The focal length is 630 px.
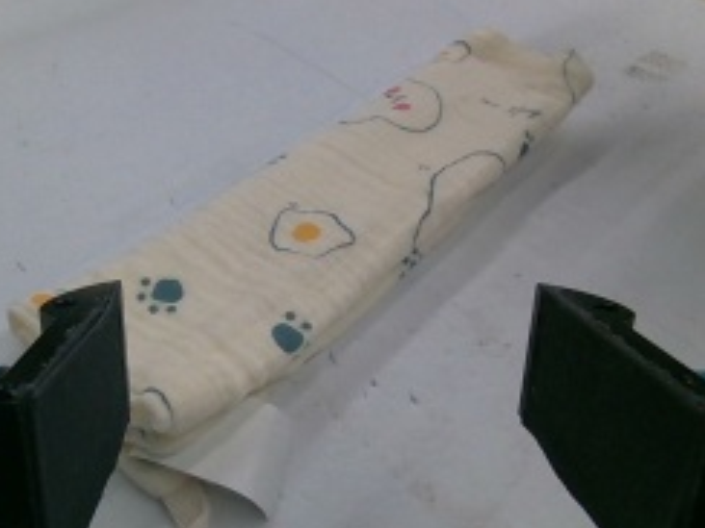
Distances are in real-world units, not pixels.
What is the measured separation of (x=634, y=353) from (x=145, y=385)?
0.12 m

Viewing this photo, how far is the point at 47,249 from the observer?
0.726ft

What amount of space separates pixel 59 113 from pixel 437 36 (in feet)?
0.75

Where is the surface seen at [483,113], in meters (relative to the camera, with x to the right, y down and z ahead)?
(0.059, -0.068, 0.301)

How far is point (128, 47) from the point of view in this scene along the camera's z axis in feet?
1.05

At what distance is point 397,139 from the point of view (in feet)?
0.89

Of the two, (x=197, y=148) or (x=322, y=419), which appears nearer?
(x=322, y=419)

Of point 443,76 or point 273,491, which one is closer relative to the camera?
point 273,491

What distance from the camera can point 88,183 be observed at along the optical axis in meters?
0.25

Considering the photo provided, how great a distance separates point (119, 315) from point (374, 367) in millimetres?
133

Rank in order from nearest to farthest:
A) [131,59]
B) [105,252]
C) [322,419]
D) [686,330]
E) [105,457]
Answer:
1. [105,457]
2. [322,419]
3. [105,252]
4. [686,330]
5. [131,59]

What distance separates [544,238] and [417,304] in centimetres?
7.6

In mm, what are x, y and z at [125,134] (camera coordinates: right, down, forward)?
(-102, -59, 274)

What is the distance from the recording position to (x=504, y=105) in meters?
0.31

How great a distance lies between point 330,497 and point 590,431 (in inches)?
4.43

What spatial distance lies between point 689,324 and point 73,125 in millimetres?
273

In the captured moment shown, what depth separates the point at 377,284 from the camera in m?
0.22

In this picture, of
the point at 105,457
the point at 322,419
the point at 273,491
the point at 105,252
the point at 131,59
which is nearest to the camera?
the point at 105,457

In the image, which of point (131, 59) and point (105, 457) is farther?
point (131, 59)

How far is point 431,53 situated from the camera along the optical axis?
378 mm

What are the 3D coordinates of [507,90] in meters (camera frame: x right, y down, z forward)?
(0.073, -0.084, 0.322)

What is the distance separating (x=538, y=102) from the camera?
1.014 ft

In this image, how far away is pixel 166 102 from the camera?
29.6cm
